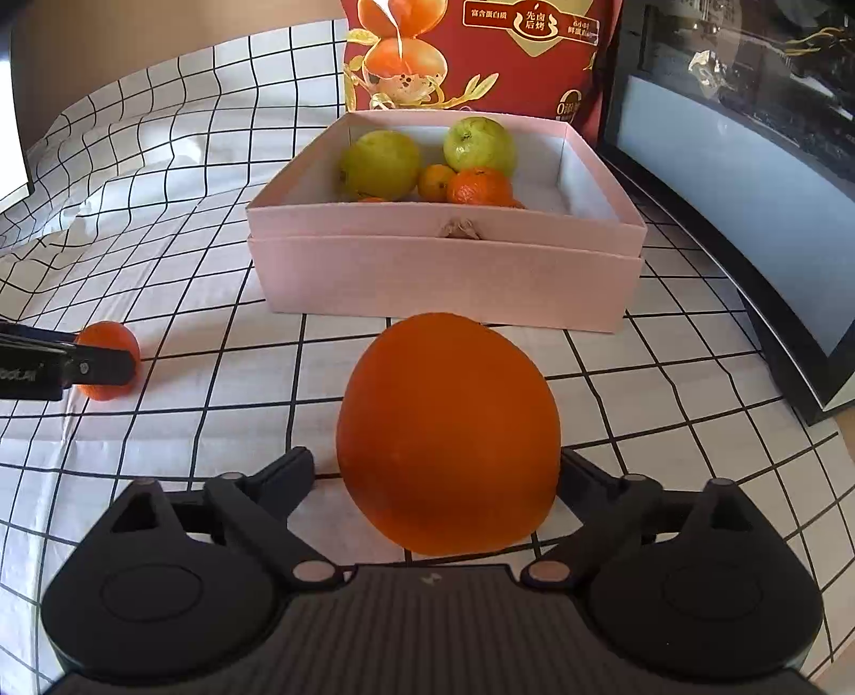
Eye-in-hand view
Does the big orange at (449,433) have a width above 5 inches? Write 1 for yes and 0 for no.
0

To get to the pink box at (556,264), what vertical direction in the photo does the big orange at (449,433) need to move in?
up

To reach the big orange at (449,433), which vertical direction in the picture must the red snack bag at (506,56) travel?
down

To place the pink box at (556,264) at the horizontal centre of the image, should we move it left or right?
left

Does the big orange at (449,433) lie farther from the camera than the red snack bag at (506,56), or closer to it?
closer

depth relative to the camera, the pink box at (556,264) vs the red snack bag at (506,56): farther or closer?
closer

